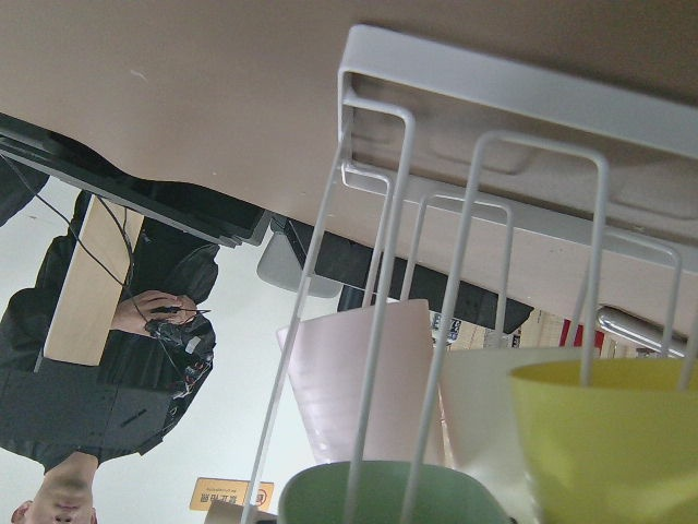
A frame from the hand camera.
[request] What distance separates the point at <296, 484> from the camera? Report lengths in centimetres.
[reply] 17.0
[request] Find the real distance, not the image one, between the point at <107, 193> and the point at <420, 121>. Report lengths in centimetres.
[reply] 37.6
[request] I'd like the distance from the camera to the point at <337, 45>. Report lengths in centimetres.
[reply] 16.3
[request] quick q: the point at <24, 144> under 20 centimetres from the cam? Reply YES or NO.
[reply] NO
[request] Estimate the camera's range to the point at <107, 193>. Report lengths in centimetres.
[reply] 47.7
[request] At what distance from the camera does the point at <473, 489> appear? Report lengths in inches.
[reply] 6.5
